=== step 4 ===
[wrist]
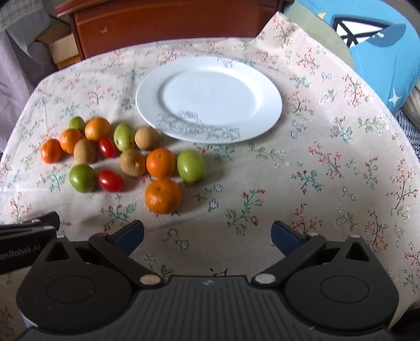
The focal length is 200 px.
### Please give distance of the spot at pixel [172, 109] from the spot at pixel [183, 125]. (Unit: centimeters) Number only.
4.0

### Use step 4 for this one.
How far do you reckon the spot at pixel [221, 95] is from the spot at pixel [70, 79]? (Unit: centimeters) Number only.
31.6

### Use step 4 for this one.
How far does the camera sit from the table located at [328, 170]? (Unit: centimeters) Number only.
20.9

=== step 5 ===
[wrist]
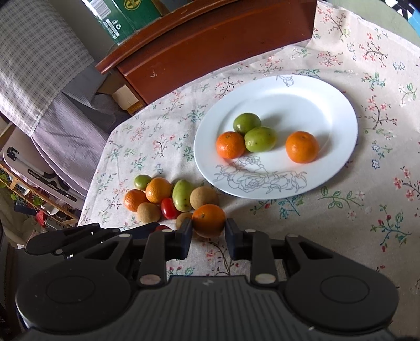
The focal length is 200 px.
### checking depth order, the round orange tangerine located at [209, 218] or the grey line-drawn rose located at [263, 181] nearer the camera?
round orange tangerine

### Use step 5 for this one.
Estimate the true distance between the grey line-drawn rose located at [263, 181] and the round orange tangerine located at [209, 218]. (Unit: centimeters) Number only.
7.1

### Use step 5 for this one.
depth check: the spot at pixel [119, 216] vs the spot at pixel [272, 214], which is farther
spot at pixel [119, 216]

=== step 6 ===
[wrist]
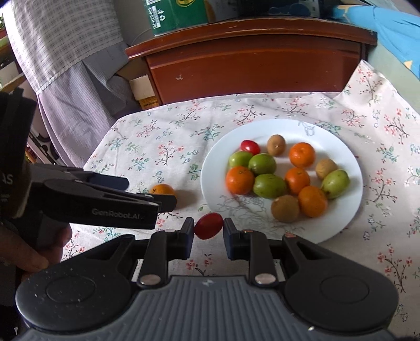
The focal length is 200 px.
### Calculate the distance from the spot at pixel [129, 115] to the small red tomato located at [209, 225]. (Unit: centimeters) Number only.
39.7

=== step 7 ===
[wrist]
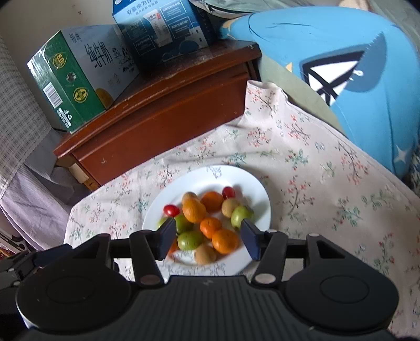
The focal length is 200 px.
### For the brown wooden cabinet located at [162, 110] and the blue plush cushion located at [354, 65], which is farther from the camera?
brown wooden cabinet

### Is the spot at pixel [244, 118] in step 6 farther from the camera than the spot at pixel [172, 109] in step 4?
Yes

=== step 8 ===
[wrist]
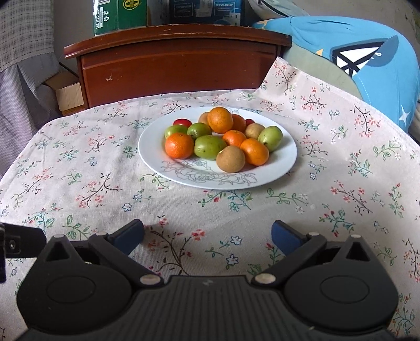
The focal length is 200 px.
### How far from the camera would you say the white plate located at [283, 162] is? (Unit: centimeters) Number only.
20.7

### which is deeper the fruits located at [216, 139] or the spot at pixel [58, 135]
spot at pixel [58, 135]

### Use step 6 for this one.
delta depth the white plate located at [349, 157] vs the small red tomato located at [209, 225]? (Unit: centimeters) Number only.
6.6

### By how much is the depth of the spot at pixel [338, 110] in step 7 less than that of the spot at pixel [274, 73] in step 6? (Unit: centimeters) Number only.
14.1

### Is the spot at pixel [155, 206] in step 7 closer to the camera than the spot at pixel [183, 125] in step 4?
No

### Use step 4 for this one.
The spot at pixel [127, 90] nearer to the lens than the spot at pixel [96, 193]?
No

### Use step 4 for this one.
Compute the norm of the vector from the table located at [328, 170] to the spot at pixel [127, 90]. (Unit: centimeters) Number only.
30.4

